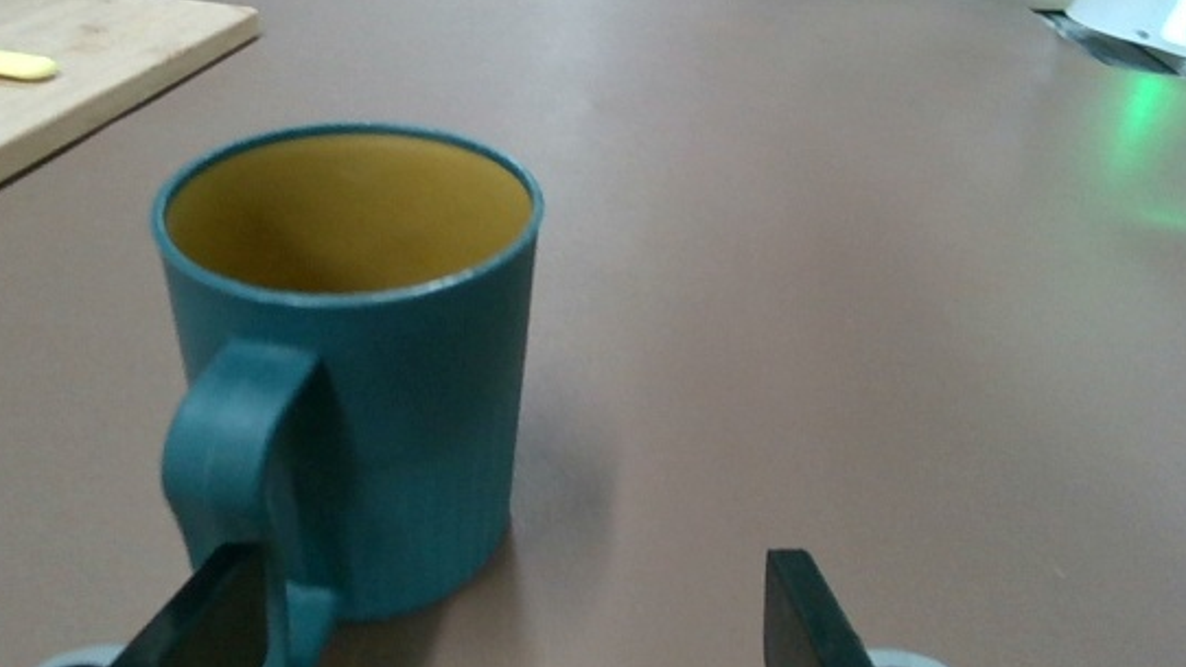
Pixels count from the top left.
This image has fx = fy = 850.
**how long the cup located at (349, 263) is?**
Judging from the image, the cup located at (349, 263) is about 11.6 cm long.

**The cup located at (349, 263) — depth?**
The cup located at (349, 263) is at a depth of 22.4 cm.

